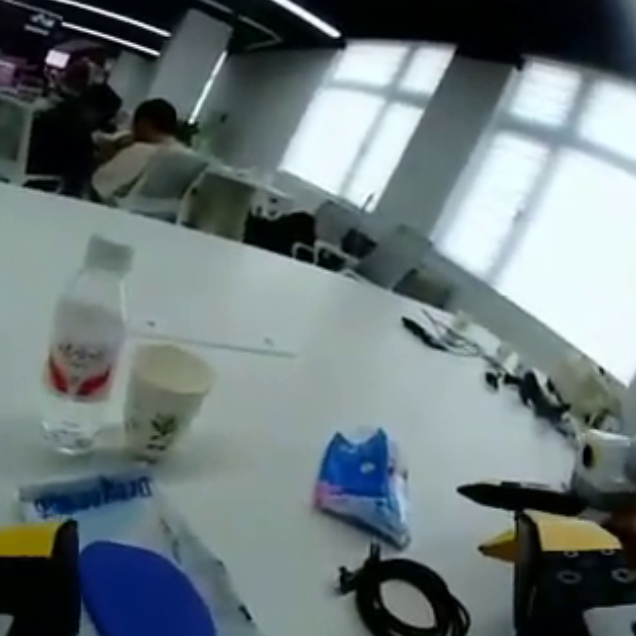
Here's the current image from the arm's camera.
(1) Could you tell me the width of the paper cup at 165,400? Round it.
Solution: 6 centimetres, roughly.
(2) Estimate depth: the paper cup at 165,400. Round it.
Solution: About 31 centimetres from the camera.
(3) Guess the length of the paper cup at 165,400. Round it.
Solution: Approximately 10 centimetres.
